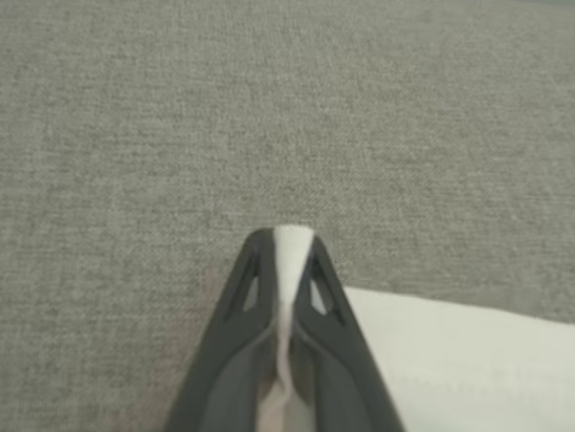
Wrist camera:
please estimate depth for the spot at (x=103, y=144)
a) 12 cm b) 49 cm c) 6 cm d) 24 cm
=> a
So how far away from us is the spot at (x=547, y=154) in this picture?
a) 28 cm b) 14 cm
=> b
how much further is the spot at (x=292, y=7) than the spot at (x=416, y=204) from the cam
a) 6 cm b) 4 cm
=> b
